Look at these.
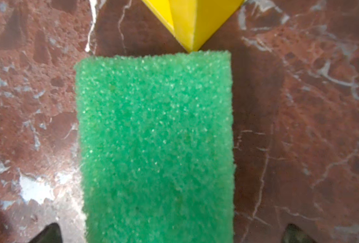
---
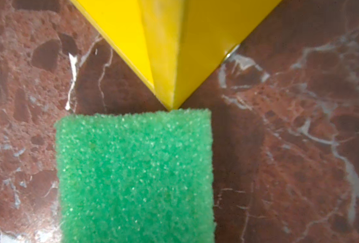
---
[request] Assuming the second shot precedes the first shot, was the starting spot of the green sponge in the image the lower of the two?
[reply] yes
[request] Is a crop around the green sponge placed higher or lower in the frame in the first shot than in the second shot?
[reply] higher
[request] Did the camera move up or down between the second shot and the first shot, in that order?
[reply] down
